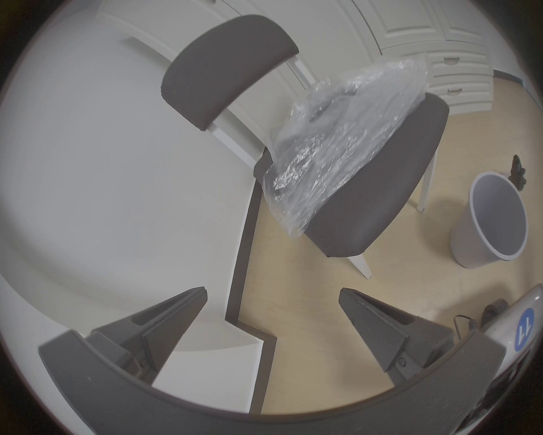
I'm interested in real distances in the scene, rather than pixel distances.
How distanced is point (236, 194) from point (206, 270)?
1.632 feet

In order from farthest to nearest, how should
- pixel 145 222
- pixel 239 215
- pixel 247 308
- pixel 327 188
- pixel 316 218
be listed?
pixel 239 215
pixel 247 308
pixel 145 222
pixel 316 218
pixel 327 188

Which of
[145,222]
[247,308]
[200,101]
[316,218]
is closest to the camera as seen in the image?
[316,218]

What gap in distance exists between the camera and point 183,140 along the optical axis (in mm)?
682

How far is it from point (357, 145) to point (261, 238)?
79.9 centimetres

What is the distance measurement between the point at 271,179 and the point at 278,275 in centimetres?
61.0

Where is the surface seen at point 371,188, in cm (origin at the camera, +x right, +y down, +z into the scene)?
(12.8, -3.8, 16.4)

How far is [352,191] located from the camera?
18.0cm

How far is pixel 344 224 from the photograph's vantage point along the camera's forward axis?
16.7 centimetres

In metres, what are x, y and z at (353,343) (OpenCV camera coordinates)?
(0.288, 0.440, 0.374)

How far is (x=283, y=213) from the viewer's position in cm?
18.8

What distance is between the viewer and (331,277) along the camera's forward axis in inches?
21.53

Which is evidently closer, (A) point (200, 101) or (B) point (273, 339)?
(A) point (200, 101)

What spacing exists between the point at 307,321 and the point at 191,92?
84.5 cm

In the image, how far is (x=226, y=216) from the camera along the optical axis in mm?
837

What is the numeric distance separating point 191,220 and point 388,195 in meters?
0.747

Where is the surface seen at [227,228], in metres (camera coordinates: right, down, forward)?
(-0.254, 0.058, 0.825)

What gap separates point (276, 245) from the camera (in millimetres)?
805

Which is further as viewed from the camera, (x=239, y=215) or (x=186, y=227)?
(x=239, y=215)

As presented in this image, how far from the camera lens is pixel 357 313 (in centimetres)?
6.6

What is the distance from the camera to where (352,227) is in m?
0.159

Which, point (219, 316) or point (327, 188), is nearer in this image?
point (327, 188)

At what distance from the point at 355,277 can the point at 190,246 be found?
725mm
